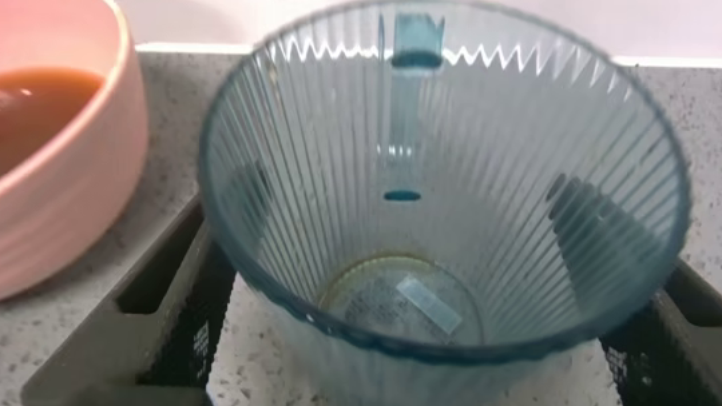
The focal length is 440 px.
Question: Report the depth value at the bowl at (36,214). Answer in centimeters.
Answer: 12.5

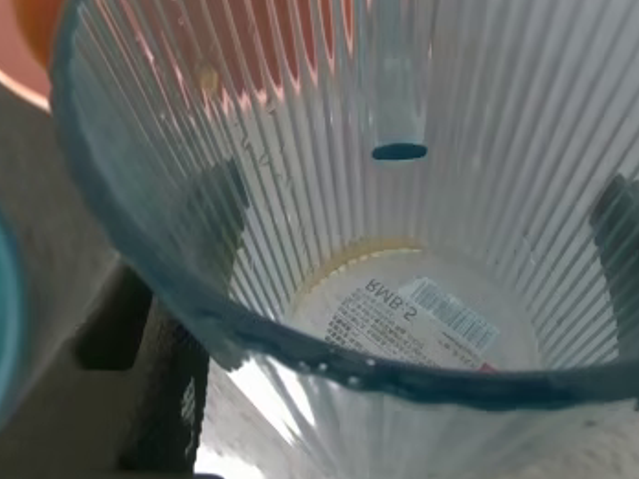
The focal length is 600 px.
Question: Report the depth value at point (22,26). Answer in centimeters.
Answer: 24.3

